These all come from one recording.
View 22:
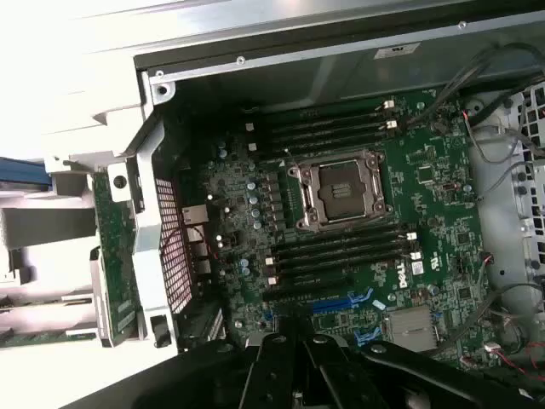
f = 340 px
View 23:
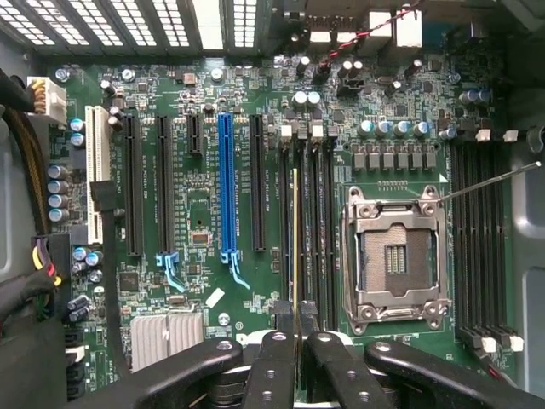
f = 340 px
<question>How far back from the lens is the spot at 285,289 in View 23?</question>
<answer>22.8 cm.</answer>
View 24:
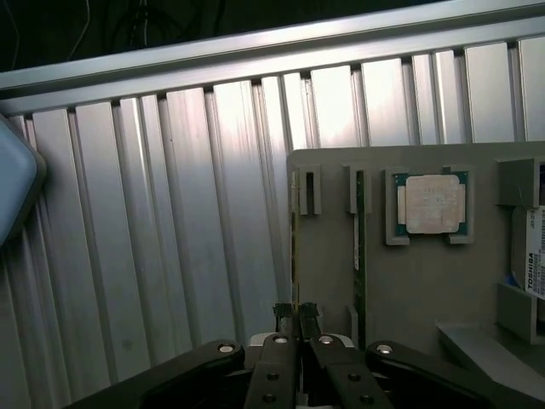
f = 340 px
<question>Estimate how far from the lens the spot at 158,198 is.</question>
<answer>28.4 cm.</answer>
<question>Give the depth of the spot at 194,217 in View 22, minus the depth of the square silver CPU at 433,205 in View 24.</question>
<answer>7.9 cm.</answer>
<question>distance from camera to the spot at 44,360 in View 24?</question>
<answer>30.1 cm.</answer>
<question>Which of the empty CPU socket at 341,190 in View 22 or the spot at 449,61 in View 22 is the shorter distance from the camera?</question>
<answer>The spot at 449,61 in View 22.</answer>
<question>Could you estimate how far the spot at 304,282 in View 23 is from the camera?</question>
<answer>22.7 cm.</answer>
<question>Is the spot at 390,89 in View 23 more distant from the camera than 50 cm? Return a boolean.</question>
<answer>False</answer>
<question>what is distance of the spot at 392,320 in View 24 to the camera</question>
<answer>26.6 cm.</answer>
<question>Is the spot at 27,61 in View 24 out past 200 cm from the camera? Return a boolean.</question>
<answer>False</answer>
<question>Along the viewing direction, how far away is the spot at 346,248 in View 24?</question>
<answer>26.4 cm.</answer>
